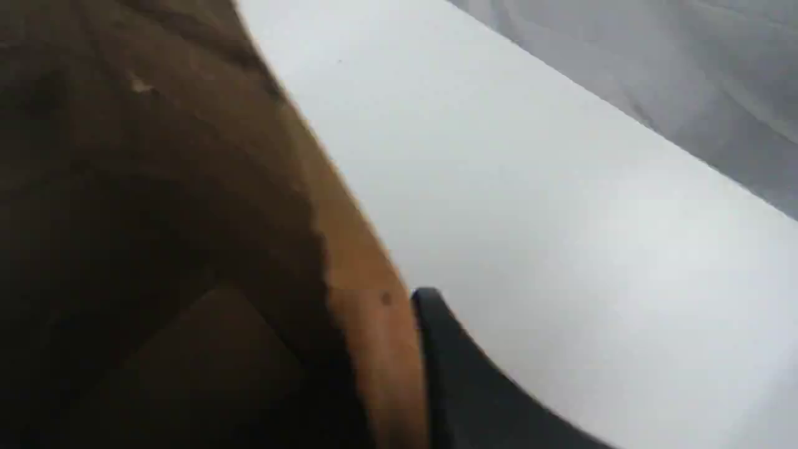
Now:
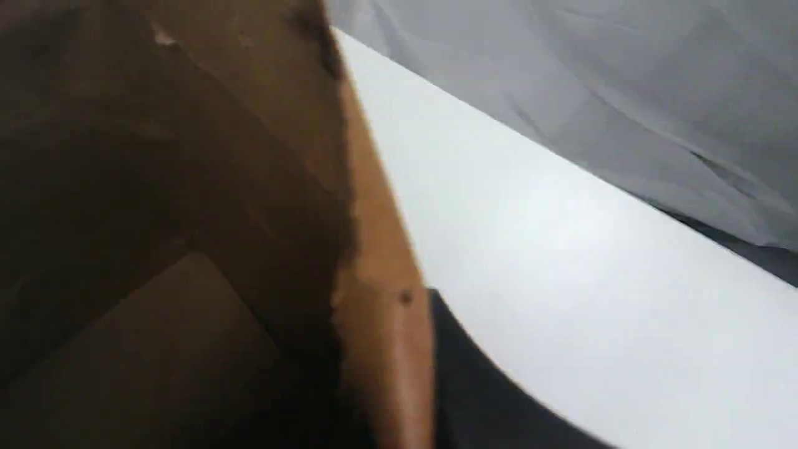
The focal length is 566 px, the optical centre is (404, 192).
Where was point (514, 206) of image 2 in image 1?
[643, 211]
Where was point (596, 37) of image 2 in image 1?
[735, 31]
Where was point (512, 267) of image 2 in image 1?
[635, 278]
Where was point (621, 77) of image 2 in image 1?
[760, 77]
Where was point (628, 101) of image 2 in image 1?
[765, 104]
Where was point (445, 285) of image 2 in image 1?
[556, 289]
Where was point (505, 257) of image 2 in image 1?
[627, 266]
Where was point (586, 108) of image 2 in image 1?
[714, 108]
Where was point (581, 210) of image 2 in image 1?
[723, 223]
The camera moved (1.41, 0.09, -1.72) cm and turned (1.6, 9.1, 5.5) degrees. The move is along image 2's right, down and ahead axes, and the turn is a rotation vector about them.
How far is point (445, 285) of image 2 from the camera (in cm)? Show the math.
In image 1: (556, 289)
Lens distortion: small
With the camera's turn undone = (556, 289) rotated by (-1.6, -9.1, -5.5) degrees = (472, 292)
Parallax in x = 472 - 445 = 27 px
Pixels from centre = 472 - 404 = 68 px
Depth = (focal length * move right - pixels from centre * move ahead) / parallax = (566 * 1.41 - 68 * (-1.72)) / 27 = (798.06 - (-116.96)) / 27 = 915.02 / 27 = 33.9 cm
